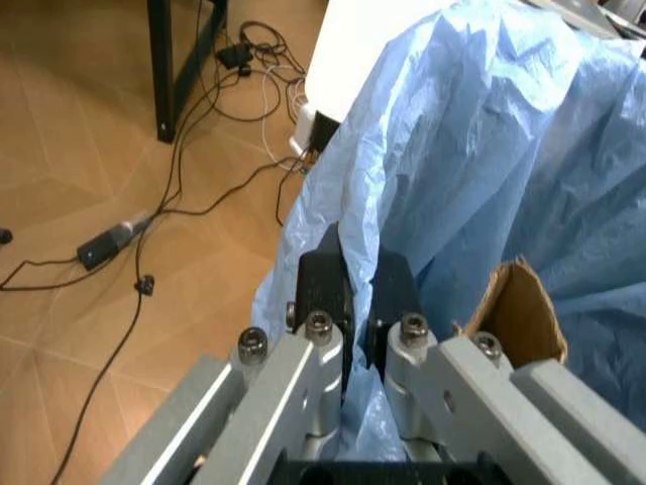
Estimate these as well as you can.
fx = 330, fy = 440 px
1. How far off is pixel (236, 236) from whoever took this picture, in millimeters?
1120
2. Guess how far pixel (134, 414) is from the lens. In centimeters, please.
80.1
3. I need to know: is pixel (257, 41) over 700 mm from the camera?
yes
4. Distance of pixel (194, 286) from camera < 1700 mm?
yes
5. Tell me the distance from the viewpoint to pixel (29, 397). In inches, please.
29.8
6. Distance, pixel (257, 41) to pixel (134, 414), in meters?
1.409
